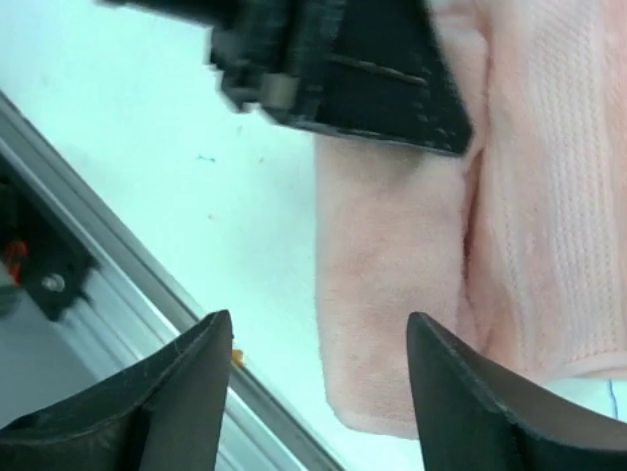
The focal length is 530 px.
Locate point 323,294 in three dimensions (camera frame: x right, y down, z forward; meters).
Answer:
(0.004, 0.026, 0.233)

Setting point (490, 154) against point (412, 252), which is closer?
point (412, 252)

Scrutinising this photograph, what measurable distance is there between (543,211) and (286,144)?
0.143m

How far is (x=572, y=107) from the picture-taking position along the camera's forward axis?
0.232 m

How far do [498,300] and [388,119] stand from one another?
0.375 feet

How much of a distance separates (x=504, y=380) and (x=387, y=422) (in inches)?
5.67

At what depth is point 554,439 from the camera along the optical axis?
0.203ft

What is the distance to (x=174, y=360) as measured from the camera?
103 mm

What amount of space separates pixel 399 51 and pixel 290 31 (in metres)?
0.044

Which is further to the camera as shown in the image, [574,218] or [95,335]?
[95,335]

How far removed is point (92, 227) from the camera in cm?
38.4

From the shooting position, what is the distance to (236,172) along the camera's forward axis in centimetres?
32.1

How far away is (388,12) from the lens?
0.175 meters

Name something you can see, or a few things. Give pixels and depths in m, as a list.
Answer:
- pink cloth [607, 174]: 0.228 m

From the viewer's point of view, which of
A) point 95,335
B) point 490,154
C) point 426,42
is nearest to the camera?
point 426,42

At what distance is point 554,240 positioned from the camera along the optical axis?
0.239 metres

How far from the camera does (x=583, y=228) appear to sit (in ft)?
0.766

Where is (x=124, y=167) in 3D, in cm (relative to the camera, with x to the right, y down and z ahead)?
(-13.0, -4.7, 36.6)
